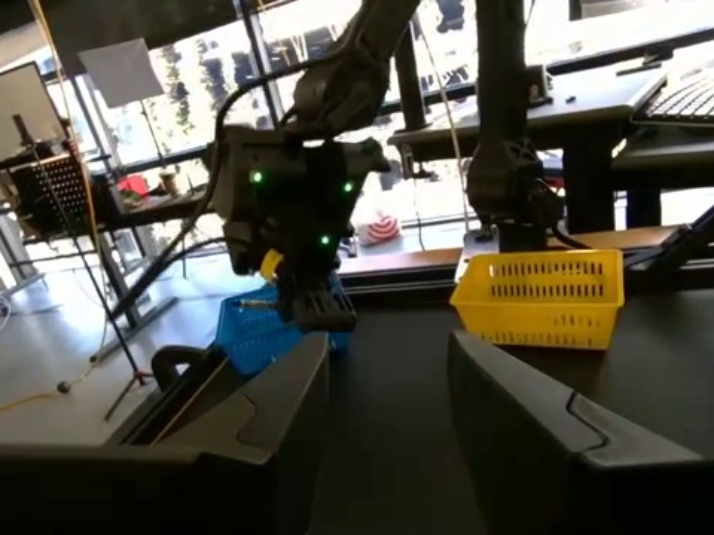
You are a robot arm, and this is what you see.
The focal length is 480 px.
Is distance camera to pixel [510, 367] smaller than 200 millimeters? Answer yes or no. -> Yes.
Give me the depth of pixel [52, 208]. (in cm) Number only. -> 216.4
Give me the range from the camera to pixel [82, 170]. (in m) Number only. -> 2.006
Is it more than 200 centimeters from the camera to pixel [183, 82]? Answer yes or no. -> Yes.
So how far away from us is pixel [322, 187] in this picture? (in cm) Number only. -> 40.1
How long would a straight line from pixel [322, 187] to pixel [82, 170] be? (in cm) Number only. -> 200.9
